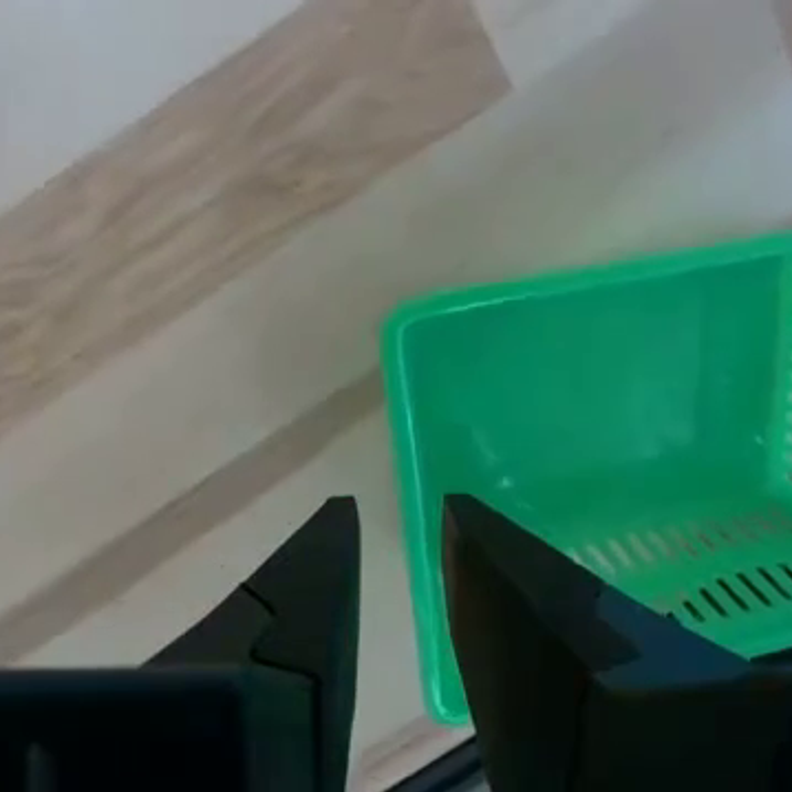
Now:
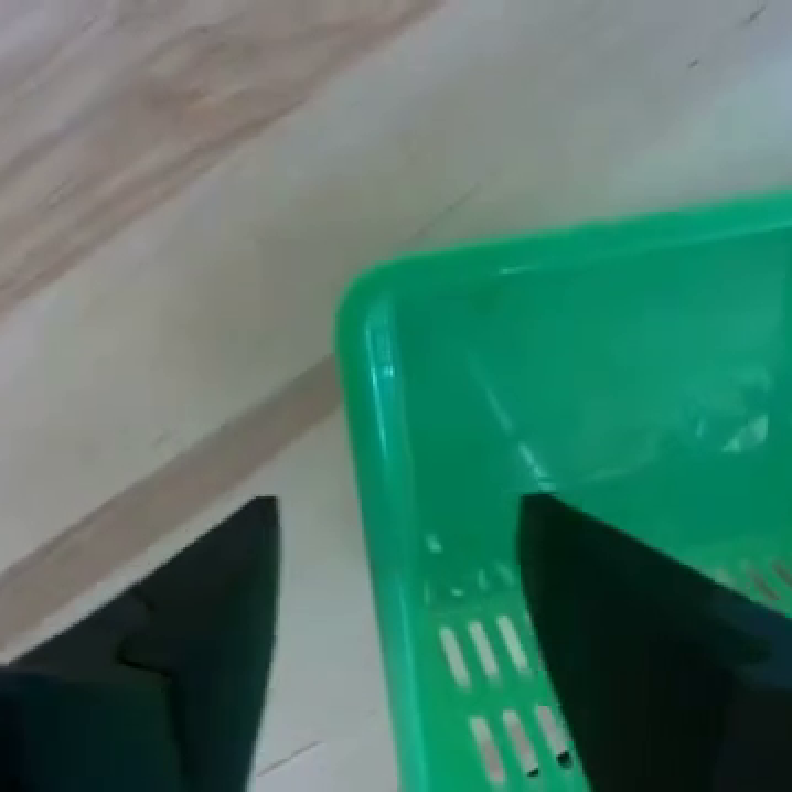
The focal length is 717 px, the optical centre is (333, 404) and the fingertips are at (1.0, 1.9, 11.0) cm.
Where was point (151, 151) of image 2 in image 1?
[262, 220]
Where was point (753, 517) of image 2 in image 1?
[687, 489]
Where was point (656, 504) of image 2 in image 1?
[615, 479]
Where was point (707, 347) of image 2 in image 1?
[643, 358]
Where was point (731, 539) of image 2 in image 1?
[665, 507]
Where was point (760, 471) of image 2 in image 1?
[684, 454]
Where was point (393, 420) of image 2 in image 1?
[422, 412]
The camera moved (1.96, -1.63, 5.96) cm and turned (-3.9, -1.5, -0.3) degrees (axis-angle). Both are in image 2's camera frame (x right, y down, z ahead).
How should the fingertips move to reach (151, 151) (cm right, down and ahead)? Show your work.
In image 1: (262, 220)
Lens distortion: small
With the camera's turn undone = (262, 220) rotated by (3.9, 1.5, 0.3) degrees = (281, 167)
Disparity in x = 281 - 151 = 130 px
Pixels from centre = 281 - 333 = -52 px
Depth = (focal length * move right - pixels from centre * move ahead) / disparity = (717 * 1.96 - (-52) * 5.96) / 130 = (1405.32 - (-309.92)) / 130 = 1715.24 / 130 = 13.2 cm
Right of the camera = (x - centre x) * depth / focal length = (151 - 333) * 13.2 / 717 = -3.4 cm
Down from the camera = (y - centre y) * depth / focal length = (151 - 404) * 13.2 / 717 = -4.7 cm
From the fingertips = (right, down, depth) - fingertips = (-3.4, -4.7, 13.2) - (1.0, 1.9, 11.0) = (-4.4, -6.6, 2.2) cm
Between the fingers? no
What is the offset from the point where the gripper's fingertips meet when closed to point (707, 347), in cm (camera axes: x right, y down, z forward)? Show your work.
In image 1: (643, 358)
Lens distortion: small
With the camera's turn undone = (643, 358) rotated by (3.9, 1.5, 0.3) degrees = (668, 310)
Disparity in x = 668 - 707 = -39 px
Pixels from centre = 668 - 333 = 335 px
Depth = (focal length * move right - pixels from centre * move ahead) / disparity = (717 * 1.96 - 335 * 5.96) / (-39) = (1405.32 - 1996.6) / (-39) = -591.28 / (-39) = 15.2 cm
Right of the camera = (x - centre x) * depth / focal length = (707 - 333) * 15.2 / 717 = 7.9 cm
Down from the camera = (y - centre y) * depth / focal length = (347 - 404) * 15.2 / 717 = -1.2 cm
From the fingertips = (right, down, depth) - fingertips = (7.9, -1.2, 15.2) - (1.0, 1.9, 11.0) = (6.9, -3.1, 4.2) cm
Between the fingers? no
